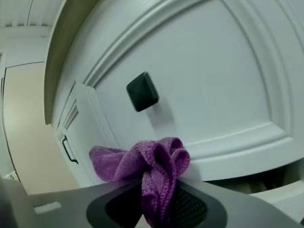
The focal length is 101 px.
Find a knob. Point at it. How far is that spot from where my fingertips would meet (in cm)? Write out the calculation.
Where the fingertips would meet: at (156, 174), depth ~ 10.7 cm
Knob: at (142, 91), depth ~ 9.1 cm
Forward = object depth - fingertip depth = 9.1 - 10.7 = -1.6 cm
Right of the fingertips ~ -1.2 cm
Down from the fingertips ~ -8.6 cm
Total distance = sqrt(forward**2 + right**2 + down**2) = sqrt((-1.6)**2 + (-1.2)**2 + (-8.6)**2) = 8.8 cm
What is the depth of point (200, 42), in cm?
6.8
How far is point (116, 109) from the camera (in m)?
0.129
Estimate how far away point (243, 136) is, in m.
0.077
